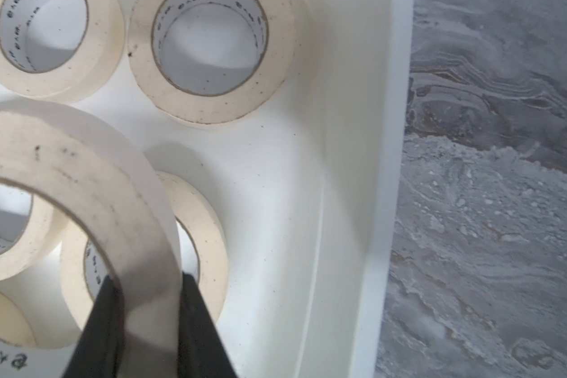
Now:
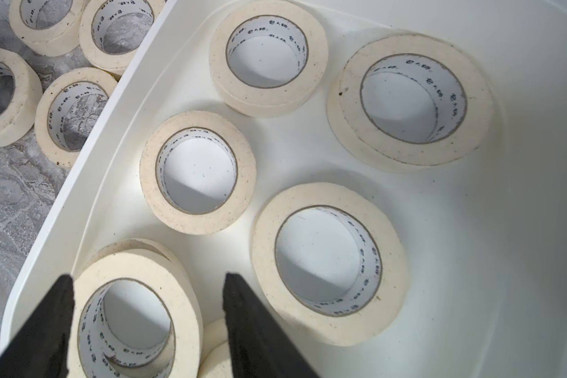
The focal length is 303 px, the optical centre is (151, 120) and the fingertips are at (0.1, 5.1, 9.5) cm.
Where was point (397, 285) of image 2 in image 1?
[217, 277]
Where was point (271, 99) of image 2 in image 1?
[55, 83]
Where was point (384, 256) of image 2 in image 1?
[200, 246]
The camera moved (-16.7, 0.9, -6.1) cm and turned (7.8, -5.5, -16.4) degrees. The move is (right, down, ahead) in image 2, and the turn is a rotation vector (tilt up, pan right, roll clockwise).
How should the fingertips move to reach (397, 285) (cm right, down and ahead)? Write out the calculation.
In image 1: (217, 277)
Lens distortion: small
Without the rotation = (217, 277) rotated by (-7.8, 5.5, 16.4) degrees = (196, 356)
Parallax in x = 196 - 397 = -201 px
Pixels from centre = 196 - 151 = 45 px
Depth = (focal length · move right - pixels from centre · move ahead) / parallax = (303 · (-16.7) - 45 · (-6.1)) / (-201) = (-5060.1 - (-274.5)) / (-201) = -4785.6 / (-201) = 23.8 cm
Right of the camera ≈ 19.4 cm
Down from the camera ≈ 12.1 cm
Offset = (right, down, depth) - fingertips = (19.4, 12.1, 23.8) - (0.1, 5.1, 9.5) = (19.3, 7.0, 14.3) cm
Would closing now pinch that exact spot? no
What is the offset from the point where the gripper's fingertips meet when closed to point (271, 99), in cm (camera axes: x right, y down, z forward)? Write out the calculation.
In image 1: (55, 83)
Lens distortion: small
Without the rotation = (55, 83) rotated by (-7.8, 5.5, 16.4) degrees = (95, 104)
Parallax in x = 95 - 271 = -176 px
Pixels from centre = 95 - 151 = -56 px
Depth = (focal length · move right - pixels from centre · move ahead) / parallax = (303 · (-16.7) - (-56) · (-6.1)) / (-176) = (-5060.1 - 341.6) / (-176) = -5401.7 / (-176) = 30.7 cm
Right of the camera = (x - centre x) · depth / focal length = (271 - 151) · 30.7 / 303 = 12.2 cm
Down from the camera = (y - centre y) · depth / focal length = (99 - 120) · 30.7 / 303 = -2.1 cm
Offset = (right, down, depth) - fingertips = (12.2, -2.1, 30.7) - (0.1, 5.1, 9.5) = (12.1, -7.2, 21.2) cm
Would closing now pinch that exact spot? no
